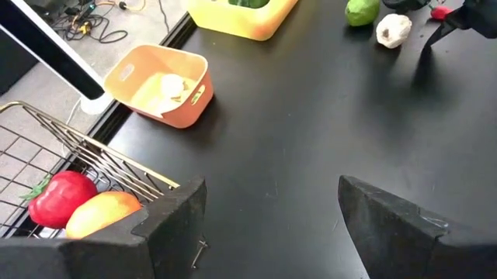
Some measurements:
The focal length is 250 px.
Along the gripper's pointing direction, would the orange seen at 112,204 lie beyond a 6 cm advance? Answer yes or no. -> yes
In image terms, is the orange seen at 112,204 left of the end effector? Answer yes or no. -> yes
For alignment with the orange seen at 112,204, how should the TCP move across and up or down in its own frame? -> left 15.9 cm, down 10.1 cm
